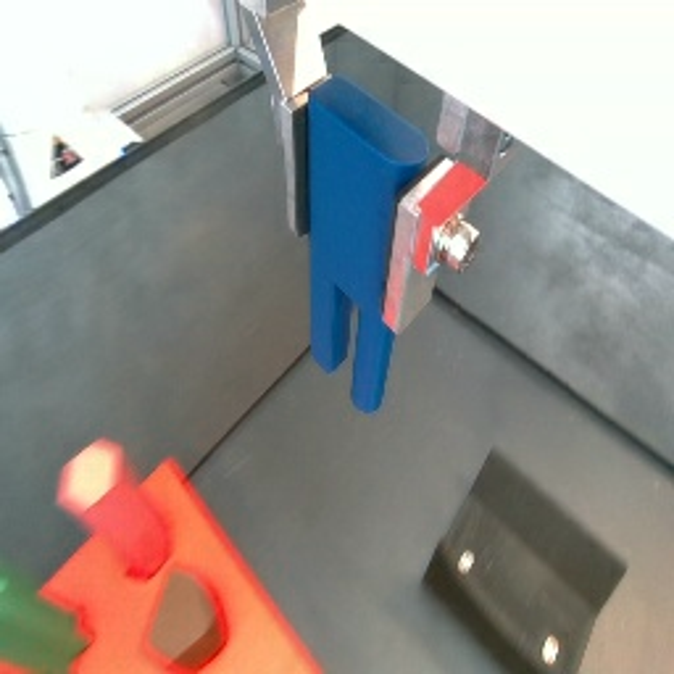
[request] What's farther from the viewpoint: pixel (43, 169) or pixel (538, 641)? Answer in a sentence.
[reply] Pixel (43, 169) is the farther one.
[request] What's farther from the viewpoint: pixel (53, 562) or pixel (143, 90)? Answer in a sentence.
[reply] Pixel (143, 90) is the farther one.
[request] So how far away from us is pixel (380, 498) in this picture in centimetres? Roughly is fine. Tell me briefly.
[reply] Estimated at 39cm.
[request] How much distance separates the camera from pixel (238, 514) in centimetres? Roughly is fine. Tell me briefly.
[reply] 39cm, roughly.
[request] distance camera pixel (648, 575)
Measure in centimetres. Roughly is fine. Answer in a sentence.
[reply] The depth is 35cm.
